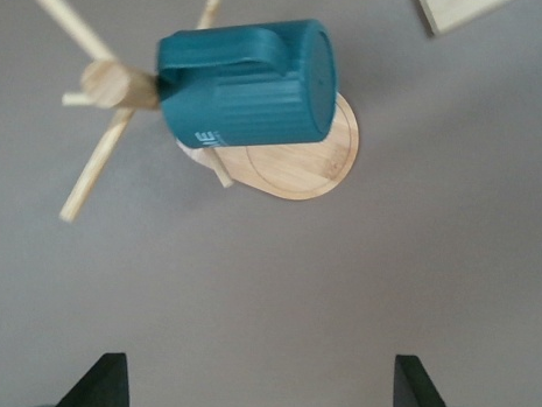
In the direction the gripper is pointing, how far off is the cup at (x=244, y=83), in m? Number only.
0.114

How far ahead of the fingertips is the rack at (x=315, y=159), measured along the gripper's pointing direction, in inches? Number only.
14.4

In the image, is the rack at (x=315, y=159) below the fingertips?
no

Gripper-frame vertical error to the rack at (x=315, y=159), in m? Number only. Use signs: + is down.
-0.091

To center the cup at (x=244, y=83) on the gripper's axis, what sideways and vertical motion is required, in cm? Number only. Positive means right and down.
(-1.6, -12.8)

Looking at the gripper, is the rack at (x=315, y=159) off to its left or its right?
right

